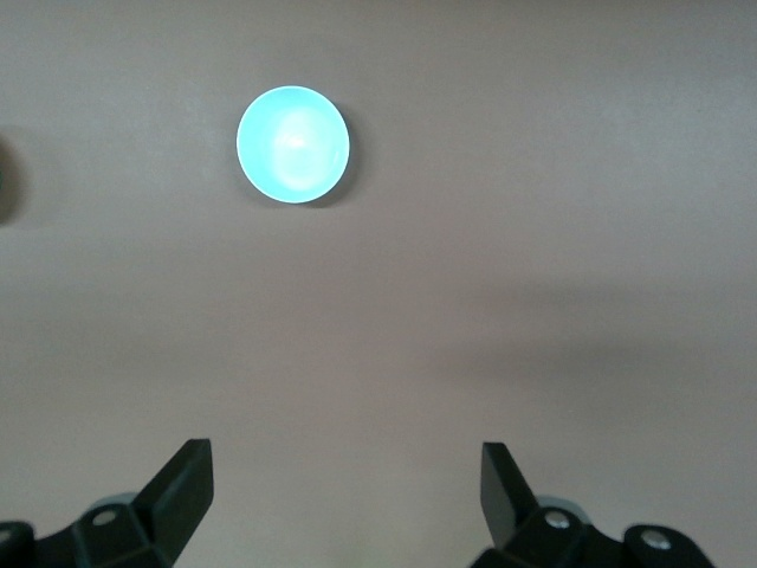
The real-world width of the blue bowl is close to 0.122 meters.
The camera is separated from the blue bowl by 0.519 meters.
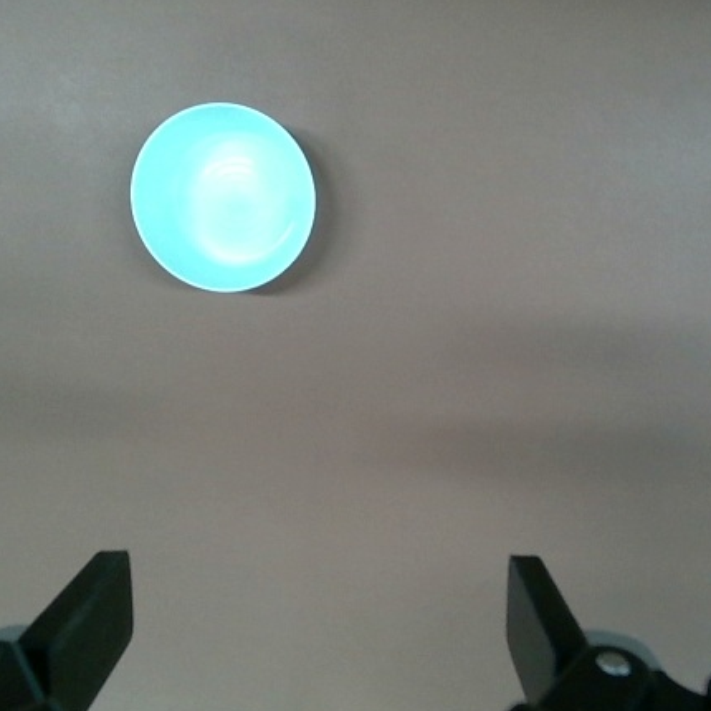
The camera is separated from the blue bowl by 0.448 meters.
